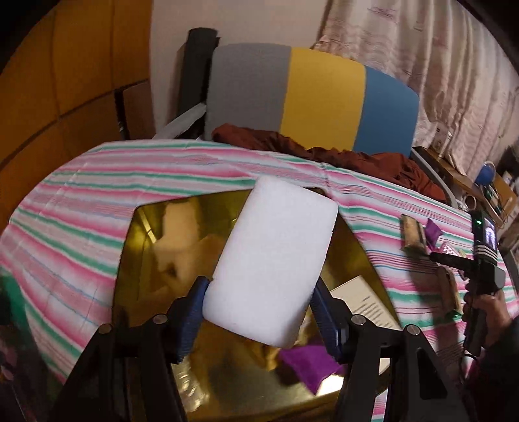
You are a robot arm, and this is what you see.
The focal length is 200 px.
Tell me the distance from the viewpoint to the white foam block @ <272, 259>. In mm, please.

107mm

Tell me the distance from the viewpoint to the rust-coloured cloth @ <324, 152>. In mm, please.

476mm

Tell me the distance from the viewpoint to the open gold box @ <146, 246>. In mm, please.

254mm

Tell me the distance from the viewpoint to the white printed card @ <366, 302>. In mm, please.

167mm

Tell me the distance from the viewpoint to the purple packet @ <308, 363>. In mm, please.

137mm

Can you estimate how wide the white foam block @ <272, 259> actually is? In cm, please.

5.5cm

